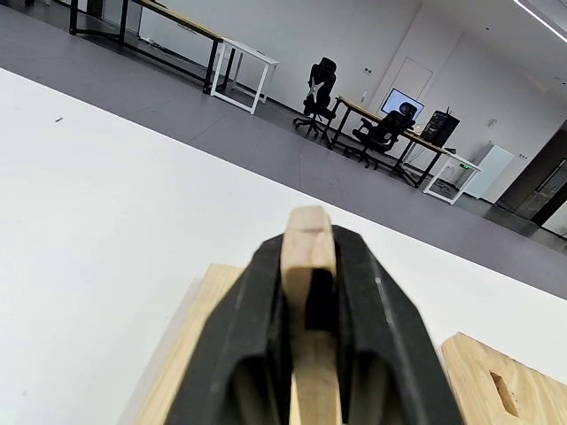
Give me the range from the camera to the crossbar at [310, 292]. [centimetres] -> about 6.5 centimetres
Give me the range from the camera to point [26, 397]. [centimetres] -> about 13.0 centimetres
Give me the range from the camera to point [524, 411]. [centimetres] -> about 20.7 centimetres
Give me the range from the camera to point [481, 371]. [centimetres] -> about 23.0 centimetres
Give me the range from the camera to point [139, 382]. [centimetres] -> about 15.8 centimetres
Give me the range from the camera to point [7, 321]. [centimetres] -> about 15.2 centimetres
